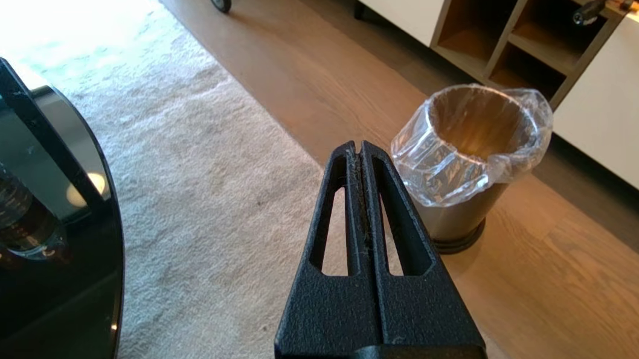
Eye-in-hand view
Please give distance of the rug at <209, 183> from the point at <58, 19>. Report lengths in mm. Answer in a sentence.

From the rug at <209, 183> to the point at <58, 19> it is 908 millimeters.

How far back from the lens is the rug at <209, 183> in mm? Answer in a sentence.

Measured from the camera, the rug at <209, 183> is 959 millimeters away.

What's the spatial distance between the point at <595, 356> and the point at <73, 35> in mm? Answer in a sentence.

The point at <73, 35> lies at a distance from the point at <595, 356> of about 1655 millimeters.

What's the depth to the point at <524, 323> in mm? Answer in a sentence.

Measured from the camera, the point at <524, 323> is 794 millimeters away.

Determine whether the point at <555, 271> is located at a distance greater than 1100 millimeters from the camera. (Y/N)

N

